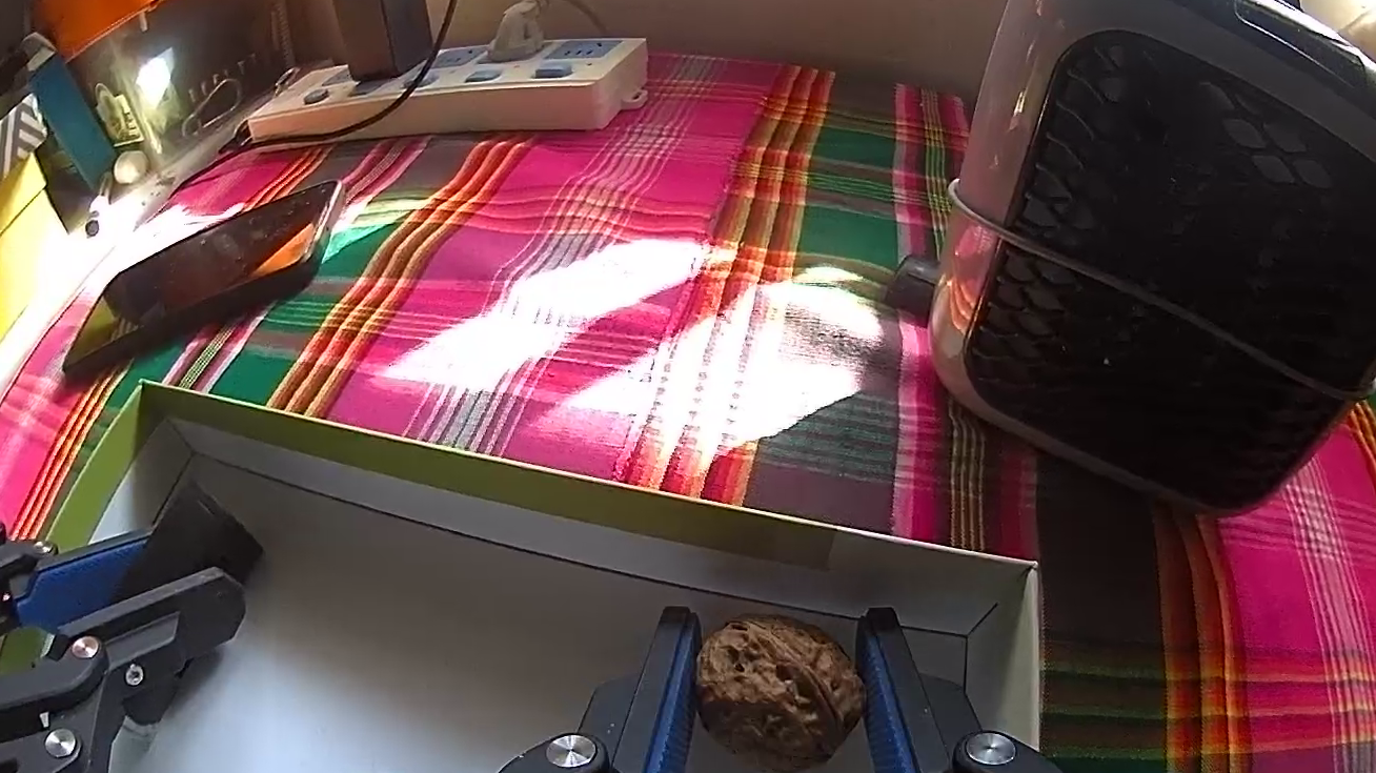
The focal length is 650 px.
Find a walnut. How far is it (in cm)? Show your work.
Position in the image: (778, 691)
Opposite edges: (699, 653), (852, 729)
Span in pixels = √((852 − 699)² + (729 − 653)²) = 171 px
Real span ≈ 3.0 cm
Distance = focal length × real span ÷ span in pixels = 650 × 3.0 ÷ 171 = 11.4 cm
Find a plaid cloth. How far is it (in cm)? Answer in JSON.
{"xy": [645, 302], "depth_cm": 19.6}
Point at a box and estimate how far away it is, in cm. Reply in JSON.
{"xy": [440, 606], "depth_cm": 13.2}
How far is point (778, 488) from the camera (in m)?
0.160
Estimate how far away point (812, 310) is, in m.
0.198
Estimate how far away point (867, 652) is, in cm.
11.3
